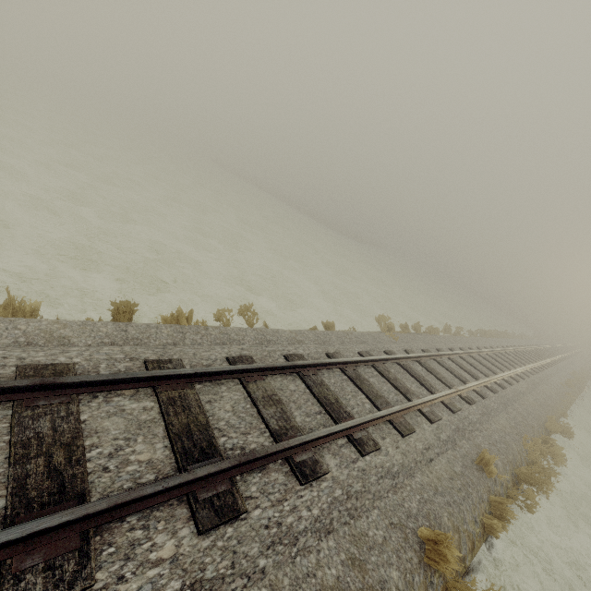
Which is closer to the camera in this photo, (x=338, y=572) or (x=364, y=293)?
(x=338, y=572)

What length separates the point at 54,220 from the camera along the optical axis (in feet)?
32.9

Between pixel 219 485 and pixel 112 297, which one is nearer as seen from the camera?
pixel 219 485

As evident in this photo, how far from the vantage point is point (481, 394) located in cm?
981

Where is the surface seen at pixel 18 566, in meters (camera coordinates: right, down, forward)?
(-2.02, 1.98, 2.16)

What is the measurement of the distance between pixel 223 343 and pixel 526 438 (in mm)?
9133

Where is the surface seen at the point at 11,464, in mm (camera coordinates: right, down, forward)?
(-2554, 1524, 2658)

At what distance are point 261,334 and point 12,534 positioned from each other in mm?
5213

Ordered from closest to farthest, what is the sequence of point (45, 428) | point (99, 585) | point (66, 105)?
point (99, 585)
point (45, 428)
point (66, 105)

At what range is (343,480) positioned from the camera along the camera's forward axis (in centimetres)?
425

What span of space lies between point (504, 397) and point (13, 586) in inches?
522

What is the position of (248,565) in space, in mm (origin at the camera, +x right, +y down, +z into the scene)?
(-459, 2660, 2910)

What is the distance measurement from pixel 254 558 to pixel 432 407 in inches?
237

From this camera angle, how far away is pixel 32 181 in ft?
39.6

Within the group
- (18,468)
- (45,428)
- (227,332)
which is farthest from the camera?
(227,332)

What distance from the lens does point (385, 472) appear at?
482cm

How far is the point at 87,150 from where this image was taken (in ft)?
68.2

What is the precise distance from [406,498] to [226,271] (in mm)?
10224

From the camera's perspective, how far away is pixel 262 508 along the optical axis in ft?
11.1

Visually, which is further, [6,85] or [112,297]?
[6,85]

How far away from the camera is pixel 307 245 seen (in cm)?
2662

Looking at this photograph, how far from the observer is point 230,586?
2727 mm
